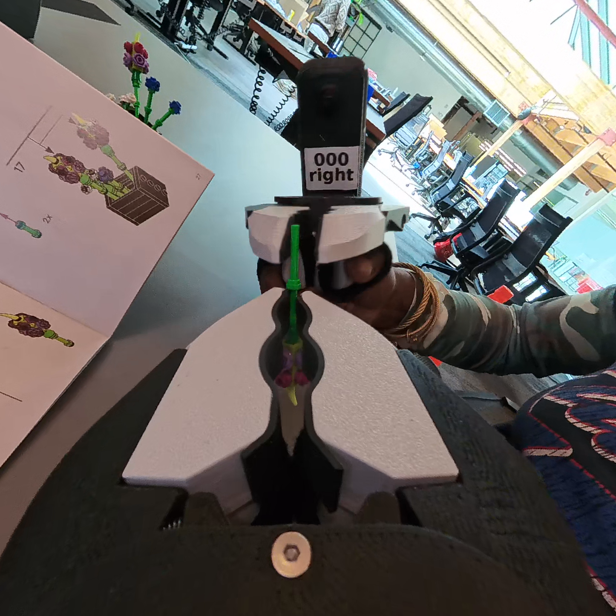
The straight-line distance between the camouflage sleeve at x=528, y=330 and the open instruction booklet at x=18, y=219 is 44.0 centimeters.
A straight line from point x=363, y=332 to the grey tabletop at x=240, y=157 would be 43.1 centimeters long.
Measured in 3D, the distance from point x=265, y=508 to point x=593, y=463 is 20.0 centimeters.
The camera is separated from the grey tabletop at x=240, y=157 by 46.3 centimeters.
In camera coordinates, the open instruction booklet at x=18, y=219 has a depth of 15.3 centimeters.
